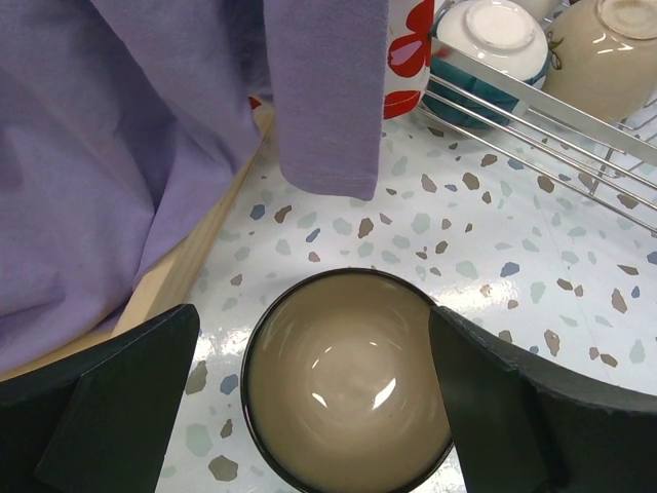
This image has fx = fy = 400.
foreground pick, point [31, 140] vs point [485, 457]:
point [485, 457]
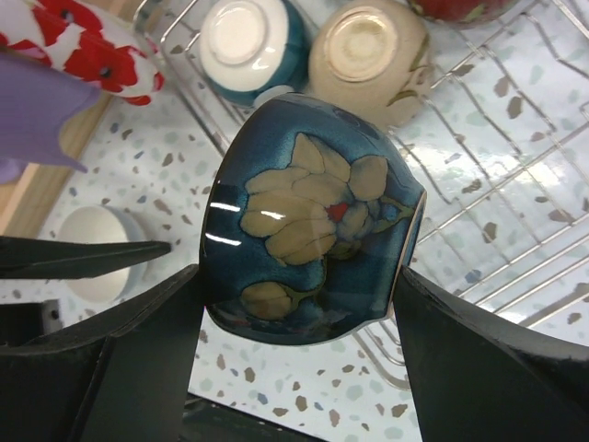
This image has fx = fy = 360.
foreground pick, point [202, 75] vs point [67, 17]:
point [67, 17]
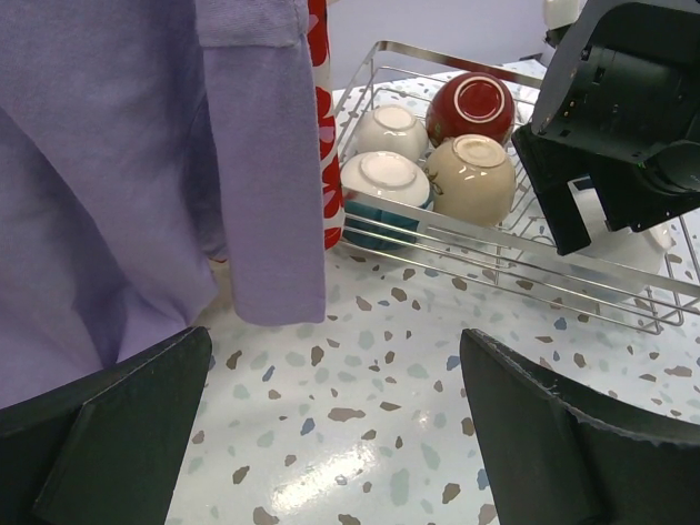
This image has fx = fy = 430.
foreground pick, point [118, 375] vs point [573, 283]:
point [118, 375]
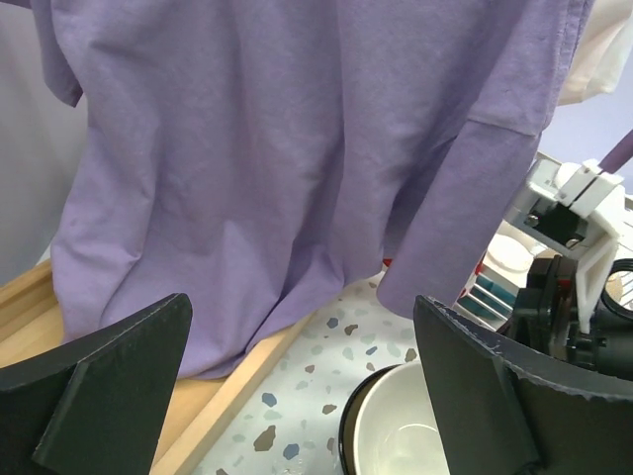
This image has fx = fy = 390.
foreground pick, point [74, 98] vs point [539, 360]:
point [539, 360]
